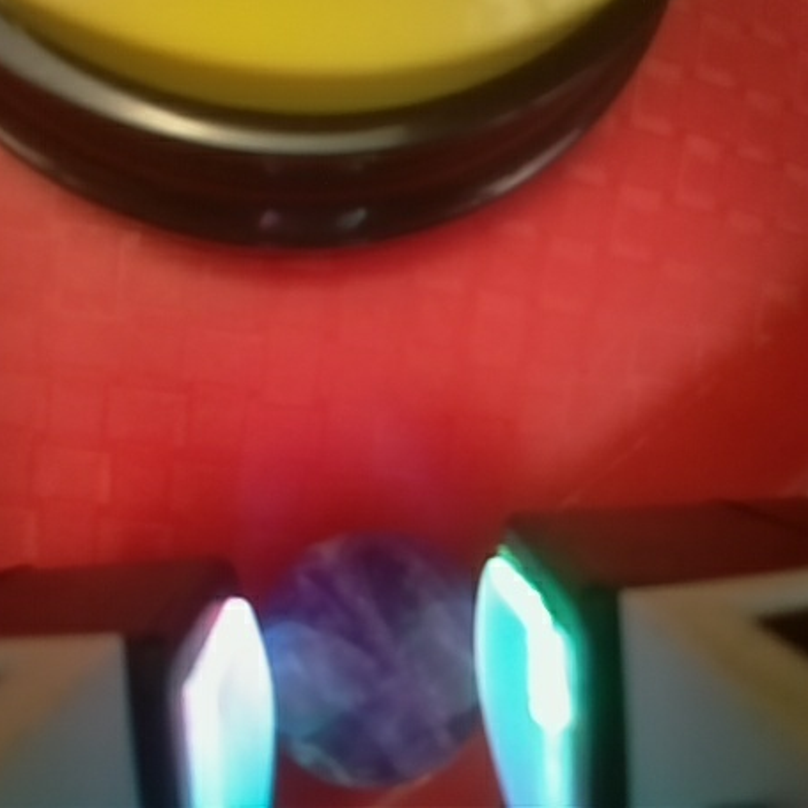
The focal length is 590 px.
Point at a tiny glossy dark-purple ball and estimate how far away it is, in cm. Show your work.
Pixel: (369, 665)
Edge pixels: (270, 663), (474, 661)
Size in the image = sqrt((474 - 270)^2 + (663 - 661)^2) = 204 px
Real size ≈ 2.0 cm
Distance = focal length * real size / size in the image = 590 * 2.0 / 204 = 5.8 cm
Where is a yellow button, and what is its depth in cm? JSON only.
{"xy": [296, 31], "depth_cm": 4.1}
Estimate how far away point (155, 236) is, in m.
0.066
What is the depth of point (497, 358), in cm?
7.4
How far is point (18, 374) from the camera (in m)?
0.066
